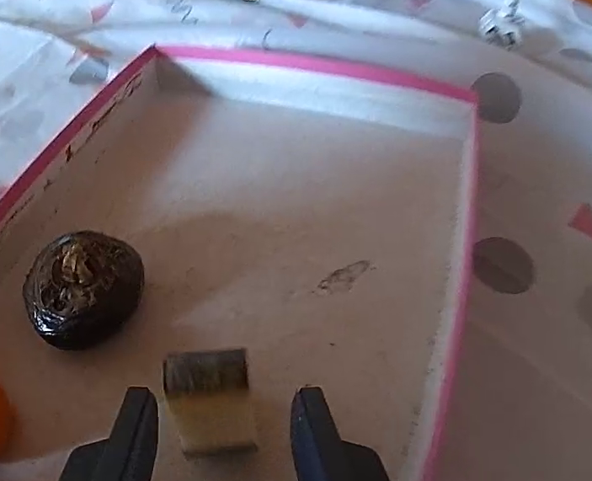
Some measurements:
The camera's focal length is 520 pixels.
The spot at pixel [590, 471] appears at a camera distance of 16 centimetres.
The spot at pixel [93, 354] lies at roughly 18 centimetres from the camera.
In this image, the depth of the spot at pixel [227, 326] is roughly 19 centimetres.
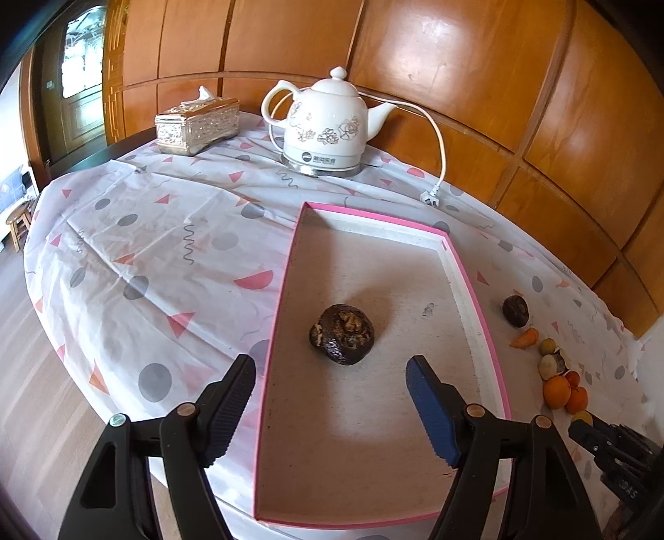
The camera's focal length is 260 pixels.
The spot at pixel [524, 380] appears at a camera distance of 22 centimetres.
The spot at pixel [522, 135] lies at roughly 32 centimetres from the camera.
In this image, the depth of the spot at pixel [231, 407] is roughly 8 centimetres.
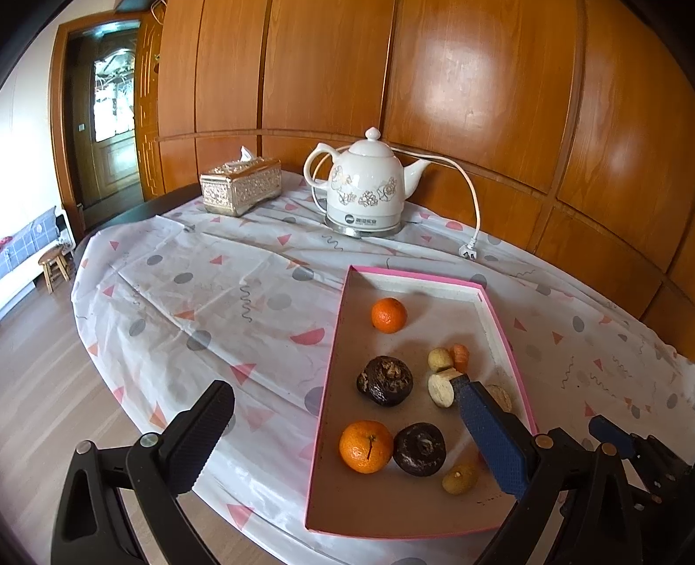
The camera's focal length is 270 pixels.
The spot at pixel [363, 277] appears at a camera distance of 35 centimetres.
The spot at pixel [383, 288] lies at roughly 36 centimetres from the camera.
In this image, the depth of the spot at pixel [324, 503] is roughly 14 centimetres.
